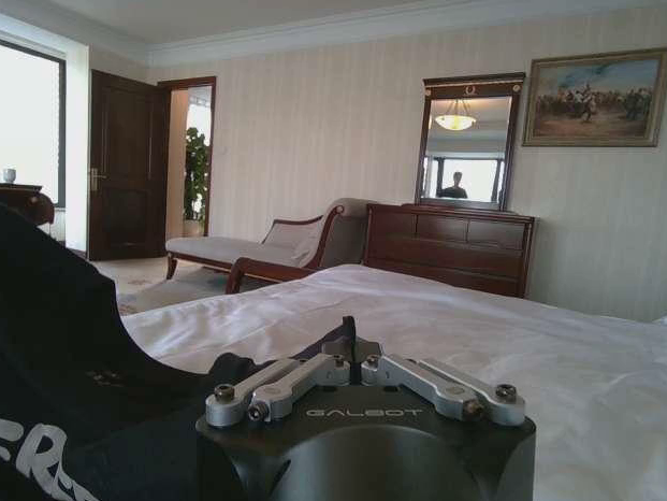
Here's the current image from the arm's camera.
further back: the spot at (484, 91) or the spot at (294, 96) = spot at (294, 96)
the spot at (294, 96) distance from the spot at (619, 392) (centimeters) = 384
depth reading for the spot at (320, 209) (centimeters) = 390
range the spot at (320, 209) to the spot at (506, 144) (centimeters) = 166
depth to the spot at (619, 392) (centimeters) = 60
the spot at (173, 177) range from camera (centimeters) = 514
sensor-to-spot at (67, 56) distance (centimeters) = 436
